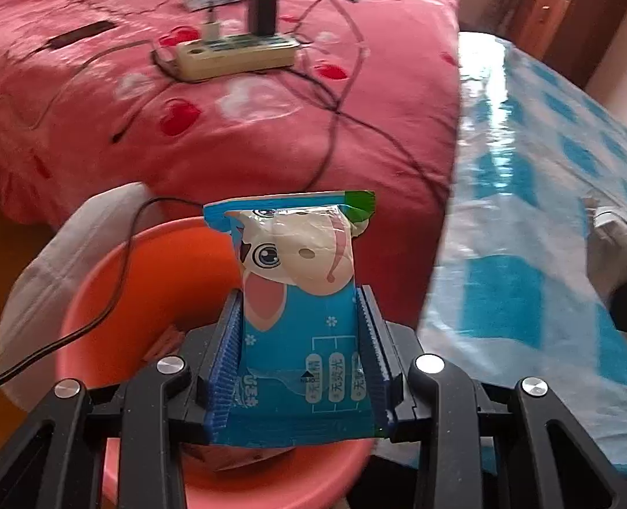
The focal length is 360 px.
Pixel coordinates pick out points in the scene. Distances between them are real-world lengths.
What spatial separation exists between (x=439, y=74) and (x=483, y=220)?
42.8 centimetres

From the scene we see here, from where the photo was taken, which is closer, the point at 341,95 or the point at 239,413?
the point at 239,413

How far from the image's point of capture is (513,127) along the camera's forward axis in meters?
0.272

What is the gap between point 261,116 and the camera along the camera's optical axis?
362 mm

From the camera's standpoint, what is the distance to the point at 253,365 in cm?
10.7

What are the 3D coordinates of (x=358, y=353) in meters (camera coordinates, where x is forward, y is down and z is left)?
(0.112, 0.032, -0.014)

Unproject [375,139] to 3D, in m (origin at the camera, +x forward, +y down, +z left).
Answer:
(0.379, -0.127, -0.070)

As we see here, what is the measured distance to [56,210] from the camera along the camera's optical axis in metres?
0.490

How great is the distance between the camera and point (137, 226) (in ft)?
1.049

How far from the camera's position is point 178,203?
14.06 inches

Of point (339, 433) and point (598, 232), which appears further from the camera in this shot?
point (598, 232)

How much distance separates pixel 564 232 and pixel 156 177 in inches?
15.22

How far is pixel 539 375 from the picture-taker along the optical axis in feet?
0.494

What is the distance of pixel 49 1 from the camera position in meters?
0.558

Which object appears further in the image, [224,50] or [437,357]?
[224,50]

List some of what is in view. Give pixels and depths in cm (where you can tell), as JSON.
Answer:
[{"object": "orange-pink plastic bin", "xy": [271, 490]}, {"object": "grey packet", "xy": [625, 247]}, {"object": "black cable", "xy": [91, 322]}, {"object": "blue-checked plastic cover", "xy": [538, 200], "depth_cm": 22.6}, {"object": "pink blanket", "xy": [247, 143], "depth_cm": 33.7}, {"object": "blue wet-wipe packet", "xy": [300, 293], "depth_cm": 11.3}]

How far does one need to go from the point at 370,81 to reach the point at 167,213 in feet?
1.091

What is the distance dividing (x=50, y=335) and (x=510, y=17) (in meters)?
2.822
